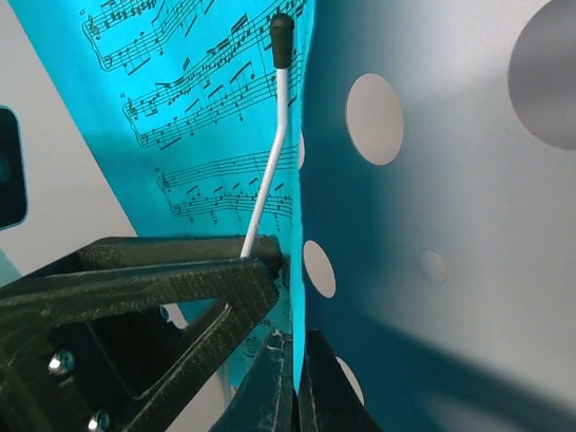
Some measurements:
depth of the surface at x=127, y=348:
14.8 centimeters
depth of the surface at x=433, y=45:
7.5 centimeters
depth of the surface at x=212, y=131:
16.6 centimeters
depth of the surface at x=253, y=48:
13.0 centimeters
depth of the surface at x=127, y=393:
13.2 centimeters
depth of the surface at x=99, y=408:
12.1 centimeters
